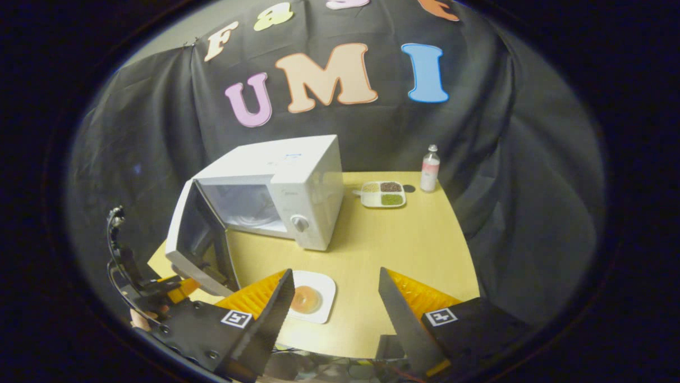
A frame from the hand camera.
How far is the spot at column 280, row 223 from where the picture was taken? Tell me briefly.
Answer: 20.9 inches.
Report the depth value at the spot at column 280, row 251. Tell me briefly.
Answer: 19.1 inches from the camera.
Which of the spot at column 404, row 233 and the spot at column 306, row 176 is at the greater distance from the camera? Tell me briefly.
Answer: Farther: the spot at column 404, row 233
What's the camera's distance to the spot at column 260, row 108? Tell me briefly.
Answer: Looks like 26.3 inches.
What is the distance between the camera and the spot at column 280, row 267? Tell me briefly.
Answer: Maybe 17.0 inches.
